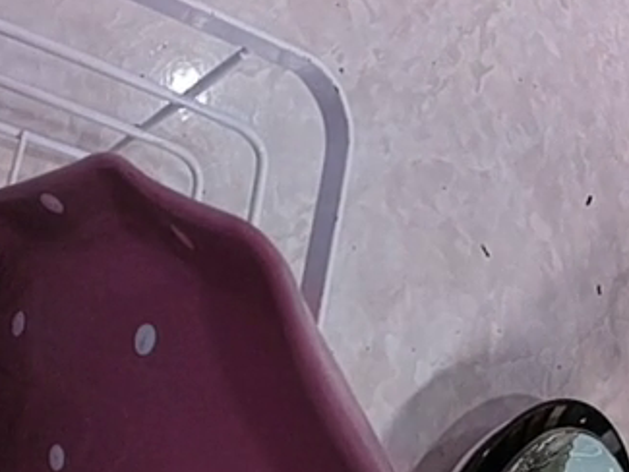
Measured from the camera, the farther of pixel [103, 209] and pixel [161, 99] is pixel [161, 99].
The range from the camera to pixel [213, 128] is 0.290 m.
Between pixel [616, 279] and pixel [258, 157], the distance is 0.320 m.
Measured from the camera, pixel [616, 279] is 0.485 m away.
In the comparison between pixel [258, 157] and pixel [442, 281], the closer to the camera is pixel [258, 157].
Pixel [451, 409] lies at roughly 0.362 m from the camera.
